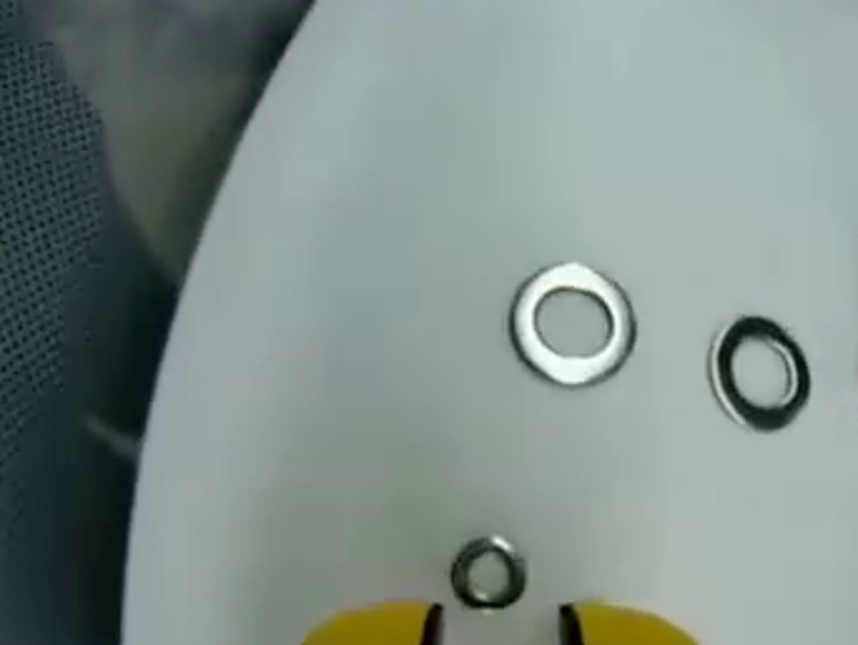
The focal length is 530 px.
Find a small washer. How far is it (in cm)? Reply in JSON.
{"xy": [487, 573], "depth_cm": 13.1}
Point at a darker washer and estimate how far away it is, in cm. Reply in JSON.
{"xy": [763, 370], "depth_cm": 14.6}
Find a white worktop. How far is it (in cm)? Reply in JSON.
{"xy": [716, 38], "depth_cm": 19.1}
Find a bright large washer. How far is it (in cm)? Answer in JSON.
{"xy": [570, 325], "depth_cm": 15.0}
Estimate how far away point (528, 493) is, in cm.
13.7
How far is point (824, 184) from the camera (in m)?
0.168
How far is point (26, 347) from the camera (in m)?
0.116
